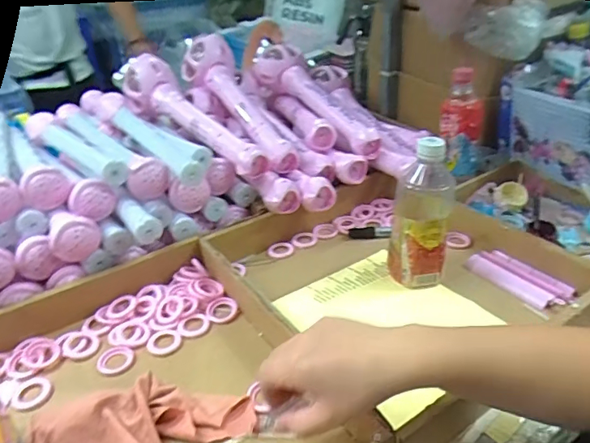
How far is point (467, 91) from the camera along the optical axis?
2.521ft

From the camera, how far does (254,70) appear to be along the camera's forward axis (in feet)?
2.930

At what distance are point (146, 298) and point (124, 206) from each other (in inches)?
4.77

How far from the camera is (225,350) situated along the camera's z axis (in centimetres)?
53.2

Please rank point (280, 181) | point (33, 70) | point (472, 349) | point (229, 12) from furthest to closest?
point (229, 12) > point (33, 70) > point (280, 181) > point (472, 349)

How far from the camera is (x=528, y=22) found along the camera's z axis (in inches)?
29.56

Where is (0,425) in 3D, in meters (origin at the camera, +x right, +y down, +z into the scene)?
(-0.236, 0.163, 0.386)

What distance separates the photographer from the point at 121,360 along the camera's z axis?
53.1 centimetres

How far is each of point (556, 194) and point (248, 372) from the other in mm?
578

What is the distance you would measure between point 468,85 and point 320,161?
0.266 metres

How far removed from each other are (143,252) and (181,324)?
13.0 cm

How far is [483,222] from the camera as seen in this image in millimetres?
670

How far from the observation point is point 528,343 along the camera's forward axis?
0.368m

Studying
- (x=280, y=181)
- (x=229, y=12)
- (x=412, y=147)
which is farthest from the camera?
(x=229, y=12)

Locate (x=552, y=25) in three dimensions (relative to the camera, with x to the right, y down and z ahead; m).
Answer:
(0.436, -0.331, 0.814)

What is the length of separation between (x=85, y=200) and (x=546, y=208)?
661 mm

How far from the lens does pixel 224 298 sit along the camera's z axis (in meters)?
0.597

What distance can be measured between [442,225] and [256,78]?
1.650 feet

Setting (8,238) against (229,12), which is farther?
(229,12)

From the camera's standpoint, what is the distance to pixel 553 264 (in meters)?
0.616

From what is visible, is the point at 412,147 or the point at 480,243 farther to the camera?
the point at 412,147

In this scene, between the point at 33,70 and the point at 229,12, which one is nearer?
the point at 33,70

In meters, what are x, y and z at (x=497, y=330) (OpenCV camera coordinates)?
(0.160, 0.086, 0.381)
